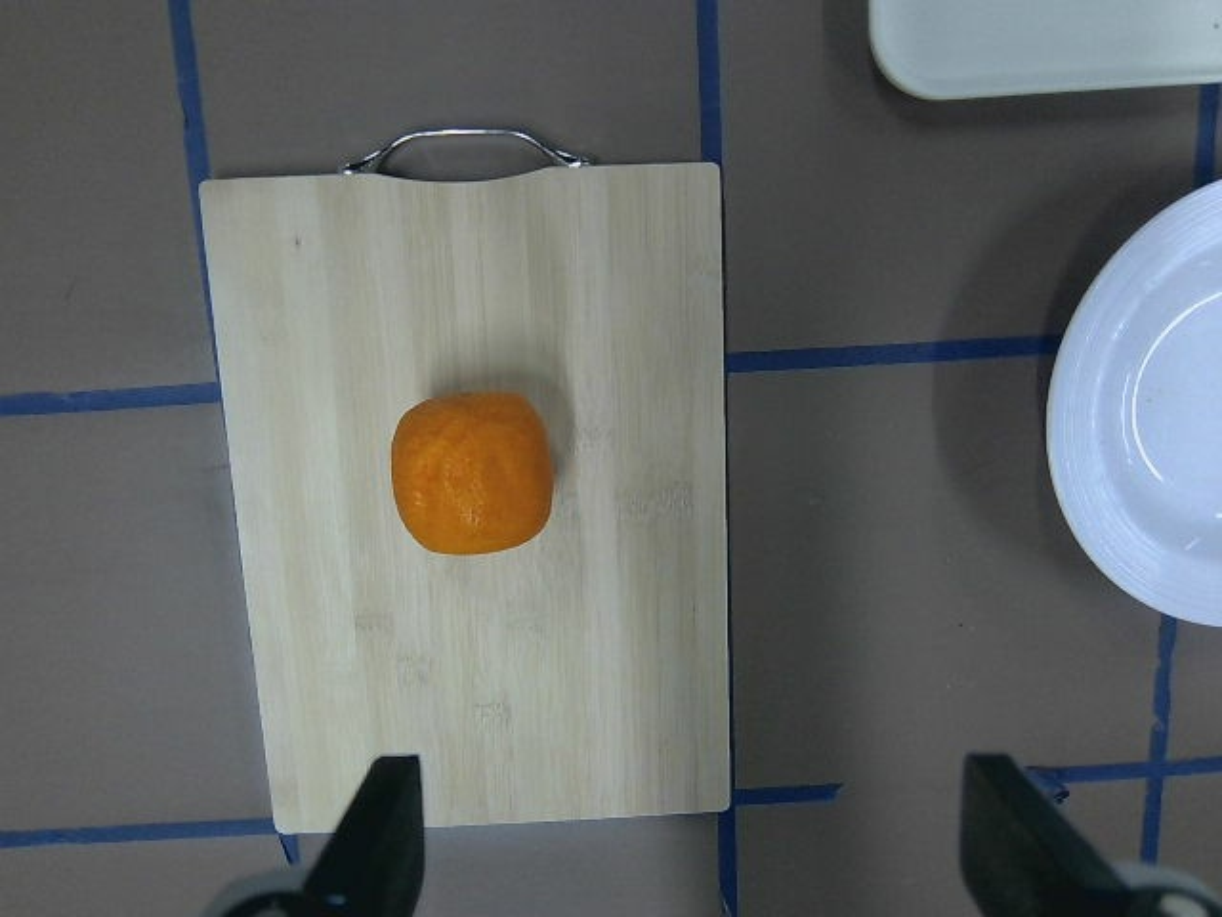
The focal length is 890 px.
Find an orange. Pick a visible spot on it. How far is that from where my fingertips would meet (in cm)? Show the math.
Where the fingertips would meet: at (684, 779), depth ~ 16.0 cm
Orange: at (472, 472), depth ~ 36.4 cm
Ahead = object depth - fingertip depth = 36.4 - 16.0 = 20.4 cm
Right of the fingertips ~ -7.1 cm
Down from the fingertips ~ -5.3 cm
Straight-line distance = sqrt(ahead**2 + right**2 + down**2) = sqrt(20.4**2 + (-7.1)**2 + (-5.3)**2) = 22.2 cm
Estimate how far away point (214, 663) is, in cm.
46.2
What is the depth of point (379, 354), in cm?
42.3
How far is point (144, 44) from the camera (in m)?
0.405
